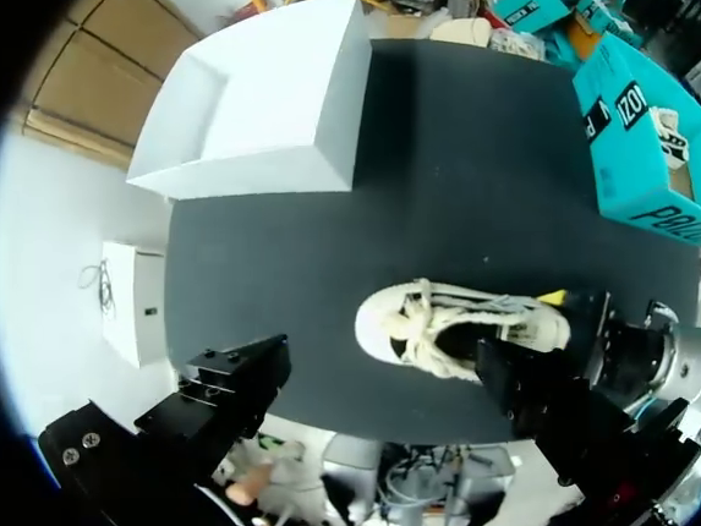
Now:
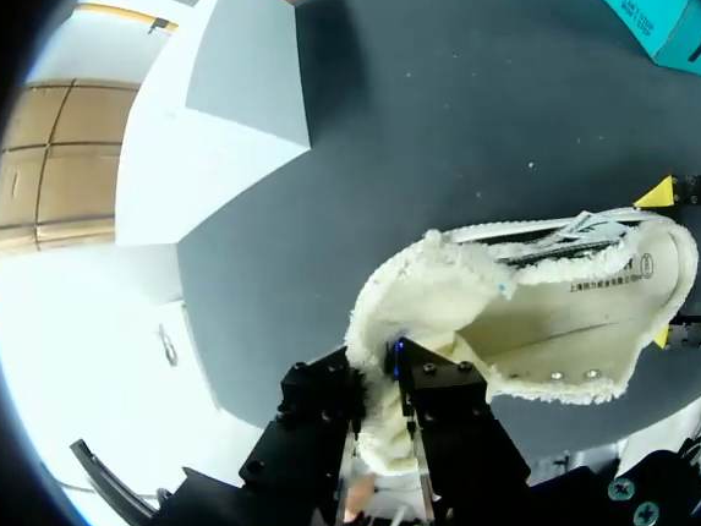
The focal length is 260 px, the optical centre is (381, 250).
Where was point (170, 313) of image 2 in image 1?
[118, 254]
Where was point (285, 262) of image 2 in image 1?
[300, 262]
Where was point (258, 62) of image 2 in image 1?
[345, 108]
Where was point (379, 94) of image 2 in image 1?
[414, 175]
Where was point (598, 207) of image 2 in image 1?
[517, 293]
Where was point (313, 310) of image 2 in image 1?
[313, 303]
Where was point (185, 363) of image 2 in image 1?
[119, 307]
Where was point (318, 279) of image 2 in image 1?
[326, 283]
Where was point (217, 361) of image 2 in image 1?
[185, 320]
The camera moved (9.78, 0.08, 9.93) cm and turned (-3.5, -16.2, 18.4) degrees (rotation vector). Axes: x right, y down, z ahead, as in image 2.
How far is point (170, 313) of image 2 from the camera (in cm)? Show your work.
Same point in image 1: (118, 254)
Lens distortion: too large to triangulate
Estimated depth ≈ 76.5 cm
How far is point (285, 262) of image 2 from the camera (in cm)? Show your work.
Same point in image 1: (300, 262)
Lens distortion: small
With the camera's turn undone = (300, 262) rotated by (3.5, 16.2, -18.4) degrees = (380, 258)
Parallax in x = 380 − 285 = 95 px
Pixels from centre = 380 − 381 = -1 px
Depth = (focal length × move right − pixels from centre × move ahead) ÷ parallax = (260 × 9.78 − (-1) × 9.93) ÷ 95 = (2542.8 − (-9.93)) ÷ 95 = 2552.73 ÷ 95 = 26.9 cm
